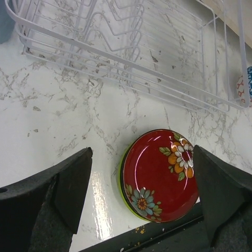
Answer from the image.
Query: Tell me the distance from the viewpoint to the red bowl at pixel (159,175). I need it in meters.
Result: Roughly 0.360 metres from the viewpoint.
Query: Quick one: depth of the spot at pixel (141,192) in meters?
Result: Depth: 0.341 metres.
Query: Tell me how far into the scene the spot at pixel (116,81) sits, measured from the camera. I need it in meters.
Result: The depth is 0.392 metres.
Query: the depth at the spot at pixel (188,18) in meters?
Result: It's 0.534 metres away.
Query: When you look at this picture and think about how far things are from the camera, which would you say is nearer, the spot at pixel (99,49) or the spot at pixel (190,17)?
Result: It looks like the spot at pixel (99,49) is nearer.
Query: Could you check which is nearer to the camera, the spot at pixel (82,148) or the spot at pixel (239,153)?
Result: Closer: the spot at pixel (82,148)
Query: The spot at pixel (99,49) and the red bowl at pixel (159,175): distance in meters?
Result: Around 0.229 metres.
